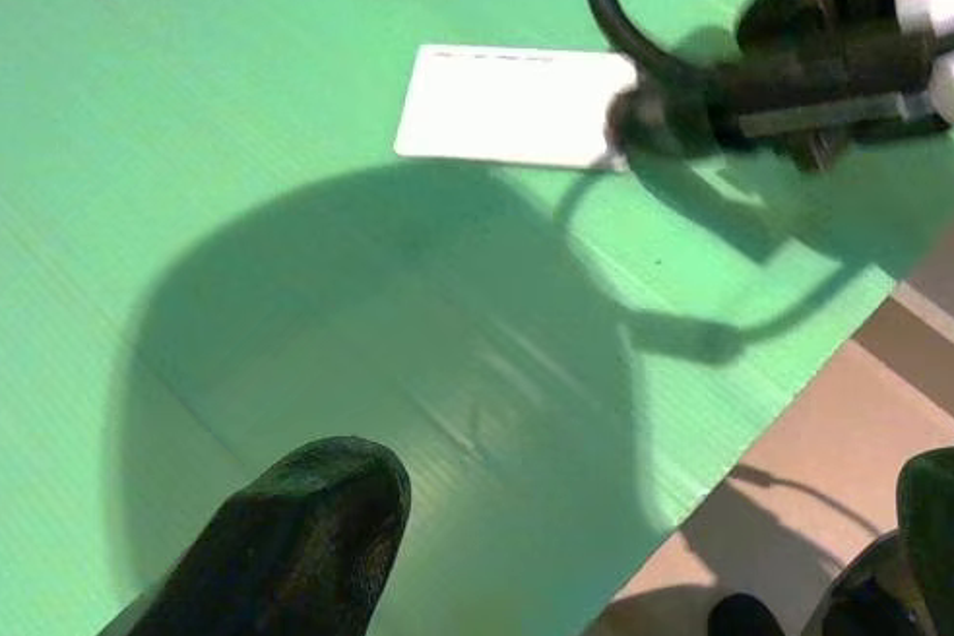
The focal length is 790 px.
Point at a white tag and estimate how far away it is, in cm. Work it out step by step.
Location: (481, 101)
Edges: (405, 97), (606, 111)
Size in pixels = √((606 - 405)² + (111 - 97)²) = 201 px
Real size ≈ 7.5 cm
Distance from the camera = focal length × real size / size in pixels = 790 × 7.5 / 201 = 29.5 cm
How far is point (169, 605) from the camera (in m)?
0.062
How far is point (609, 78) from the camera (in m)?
0.291
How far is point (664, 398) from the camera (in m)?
0.244
